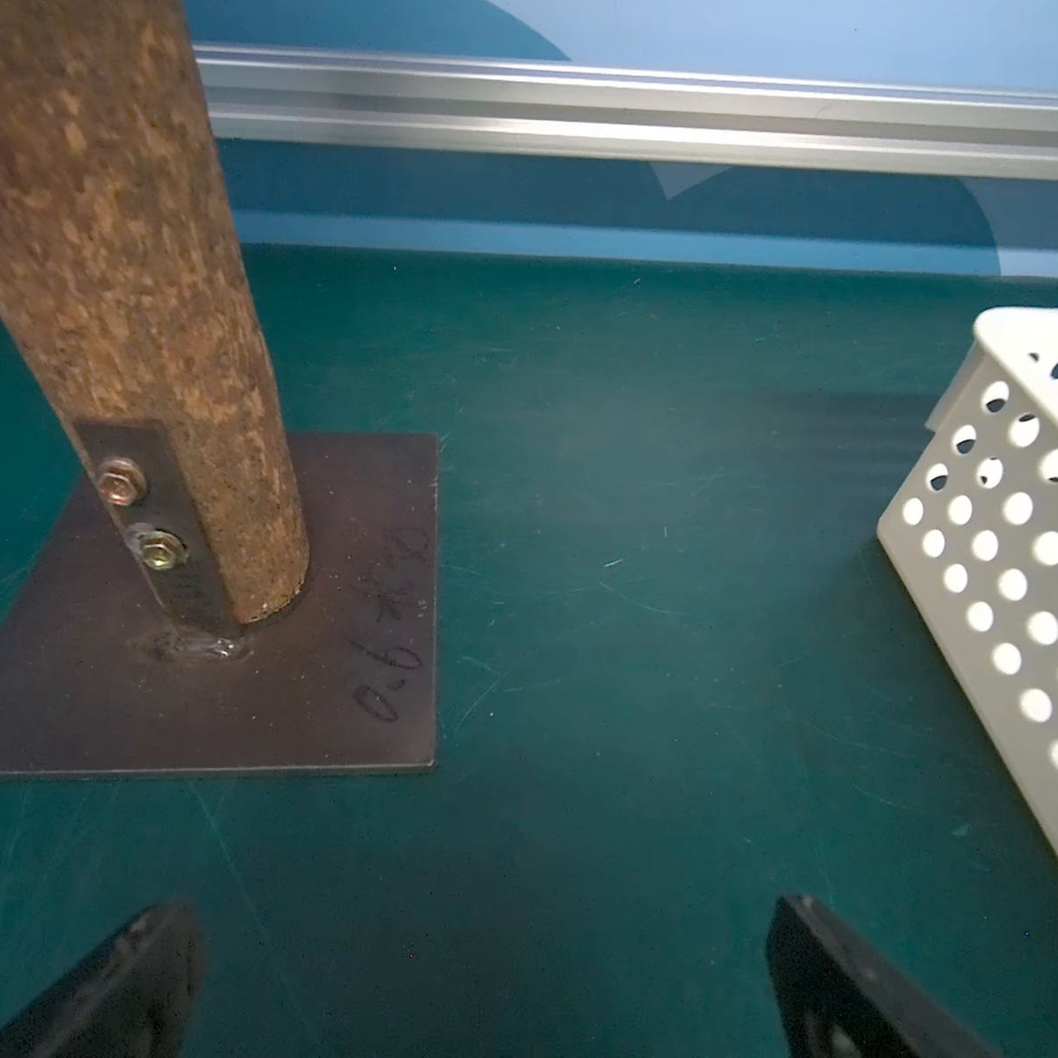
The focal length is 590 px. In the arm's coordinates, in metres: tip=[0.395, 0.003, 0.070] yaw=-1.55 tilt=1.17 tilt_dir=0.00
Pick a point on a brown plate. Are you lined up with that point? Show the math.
Brown plate: pixel (219, 676)
Where the gripper would land if lowered straight down: (481, 968)
Error right in the image ≈ -0.079 m
Error up in the image ≈ 0.069 m
Image right, in the arm's axes = (cos(yaw), sin(yaw)) = (cos(-1.55), sin(-1.55)) = (0.021, -1.000)
Image up, in the arm's axes = (-sin(yaw), cos(yaw)) = (1.000, 0.021)
Move = error right · image right + error up · image up = -0.079 · (0.021, -1.000) + 0.069 · (1.000, 0.021) = (0.067, 0.080) m
Goal = tip + move = (0.395, 0.003) + (0.067, 0.080) = (0.462, 0.083) m
Distance to move = √(0.067² + 0.080²) = 0.104 m
Lined up (within 0.02 m)? 0.104 ≥ 0.02, so no
